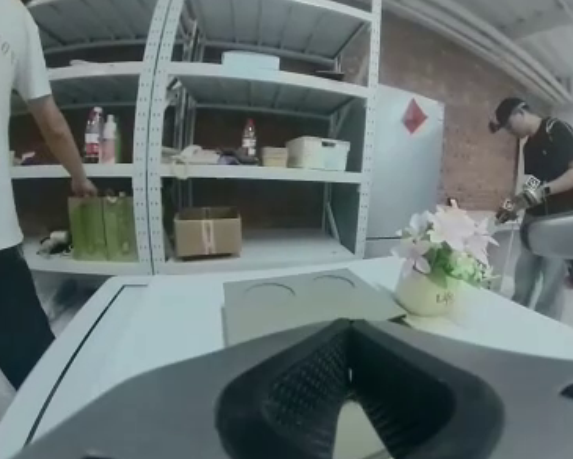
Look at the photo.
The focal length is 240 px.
Where along the depth axis is the container at (305, 301), counting from the camera? Answer in a sentence.
The container at (305, 301) sits about 35 centimetres away.
Estimate the true distance between pixel (479, 173) and pixel (234, 231). Tell me briefly.
258 centimetres
